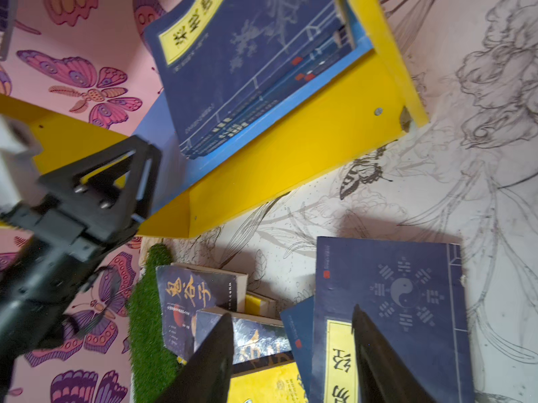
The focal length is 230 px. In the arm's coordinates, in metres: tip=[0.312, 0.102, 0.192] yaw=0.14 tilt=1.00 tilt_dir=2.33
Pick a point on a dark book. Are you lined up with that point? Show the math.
Dark book: pixel (399, 279)
Spot straight below the gripper: (405, 292)
Offset right in the picture ~ -0.004 m
Offset up in the picture ~ 0.011 m
Picture right, in the arm's axes = (cos(yaw), sin(yaw)) = (cos(0.14), sin(0.14)) = (0.990, 0.140)
Picture up, in the arm's axes = (-sin(yaw), cos(yaw)) = (-0.140, 0.990)
Move = offset right * picture right + offset up * picture up = -0.004 * (0.990, 0.140) + 0.011 * (-0.140, 0.990) = (-0.005, 0.010) m
Goal = tip + move = (0.312, 0.102) + (-0.005, 0.010) = (0.307, 0.112) m
Distance to move = sqrt((-0.005)**2 + 0.010**2) = 0.011 m
Lined up (within 0.02 m)? 0.011 < 0.02, so yes
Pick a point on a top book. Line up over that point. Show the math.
Top book: pixel (225, 46)
Spot straight below the gripper: (405, 292)
Offset right in the picture ~ -0.067 m
Offset up in the picture ~ 0.185 m
Picture right, in the arm's axes = (cos(yaw), sin(yaw)) = (cos(0.14), sin(0.14)) = (0.990, 0.140)
Picture up, in the arm's axes = (-sin(yaw), cos(yaw)) = (-0.140, 0.990)
Move = offset right * picture right + offset up * picture up = -0.067 * (0.990, 0.140) + 0.185 * (-0.140, 0.990) = (-0.092, 0.174) m
Goal = tip + move = (0.312, 0.102) + (-0.092, 0.174) = (0.220, 0.276) m
Distance to move = sqrt((-0.092)**2 + 0.174**2) = 0.197 m
Already lined up (within 0.02 m)? 0.197 >= 0.02, so no
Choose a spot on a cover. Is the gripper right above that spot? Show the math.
Cover: pixel (296, 316)
Spot straight below the gripper: (405, 292)
Offset right in the picture ~ -0.108 m
Offset up in the picture ~ -0.027 m
Picture right, in the arm's axes = (cos(yaw), sin(yaw)) = (cos(0.14), sin(0.14)) = (0.990, 0.140)
Picture up, in the arm's axes = (-sin(yaw), cos(yaw)) = (-0.140, 0.990)
Move = offset right * picture right + offset up * picture up = -0.108 * (0.990, 0.140) + (-0.027) * (-0.140, 0.990) = (-0.103, -0.042) m
Goal = tip + move = (0.312, 0.102) + (-0.103, -0.042) = (0.209, 0.060) m
Distance to move = sqrt((-0.103)**2 + (-0.042)**2) = 0.111 m
Lined up (within 0.02 m)? 0.111 >= 0.02, so no
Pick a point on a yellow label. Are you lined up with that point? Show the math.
Yellow label: pixel (180, 37)
Spot straight below the gripper: (405, 292)
Offset right in the picture ~ -0.126 m
Offset up in the picture ~ 0.228 m
Picture right, in the arm's axes = (cos(yaw), sin(yaw)) = (cos(0.14), sin(0.14)) = (0.990, 0.140)
Picture up, in the arm's axes = (-sin(yaw), cos(yaw)) = (-0.140, 0.990)
Move = offset right * picture right + offset up * picture up = -0.126 * (0.990, 0.140) + 0.228 * (-0.140, 0.990) = (-0.157, 0.208) m
Goal = tip + move = (0.312, 0.102) + (-0.157, 0.208) = (0.155, 0.310) m
Distance to move = sqrt((-0.157)**2 + 0.208**2) = 0.261 m
Lined up (within 0.02 m)? 0.261 >= 0.02, so no
